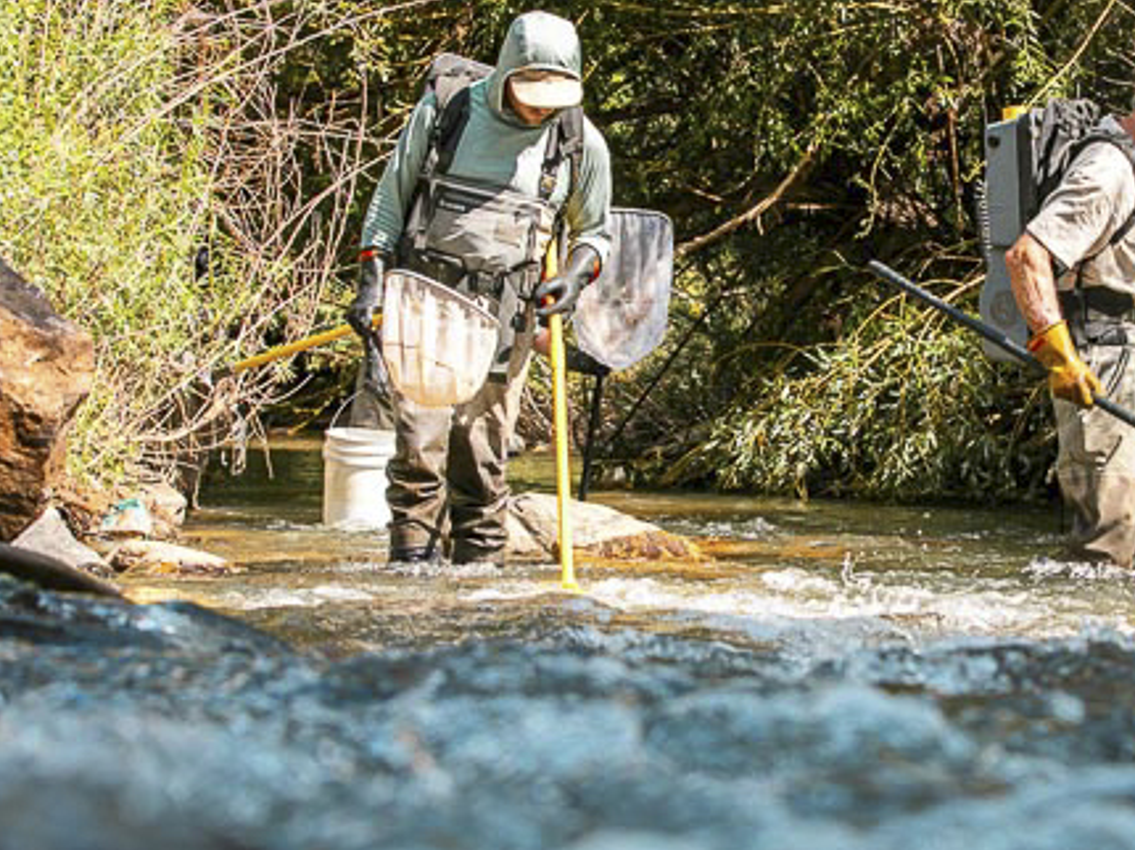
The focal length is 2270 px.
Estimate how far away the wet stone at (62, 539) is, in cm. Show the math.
Edges: (41, 512), (108, 578)
Actual size ~ 35.5 cm
Size in the image = sqrt((108 - 41)**2 + (578 - 512)**2) = 94 px
Depth = focal length * actual size / size in the image = 2270 * 35.5 / 94 = 857.3 cm
